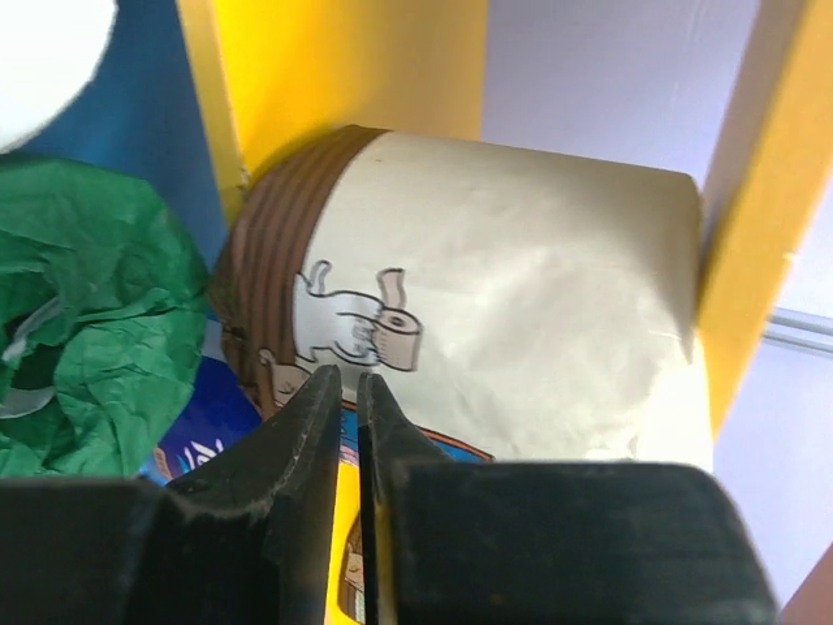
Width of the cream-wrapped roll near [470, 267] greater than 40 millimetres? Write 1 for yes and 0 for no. 1
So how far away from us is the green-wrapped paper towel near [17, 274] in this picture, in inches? 5.2 inches
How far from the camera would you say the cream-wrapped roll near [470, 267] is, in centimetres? 13.2 centimetres
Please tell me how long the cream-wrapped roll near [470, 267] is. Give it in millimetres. 124 millimetres
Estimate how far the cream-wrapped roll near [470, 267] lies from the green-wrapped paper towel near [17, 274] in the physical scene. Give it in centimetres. 10.8 centimetres
